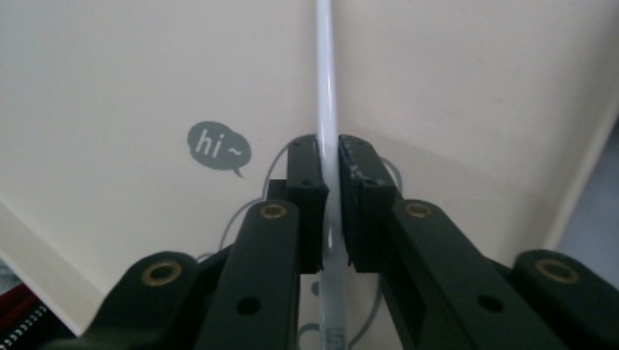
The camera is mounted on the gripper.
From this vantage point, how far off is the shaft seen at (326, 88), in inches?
4.5
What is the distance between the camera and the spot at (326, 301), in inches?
3.5
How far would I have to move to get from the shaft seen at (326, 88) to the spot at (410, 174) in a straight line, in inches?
1.7
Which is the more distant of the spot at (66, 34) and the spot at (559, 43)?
spot at (66, 34)
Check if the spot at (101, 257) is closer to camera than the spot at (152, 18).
yep
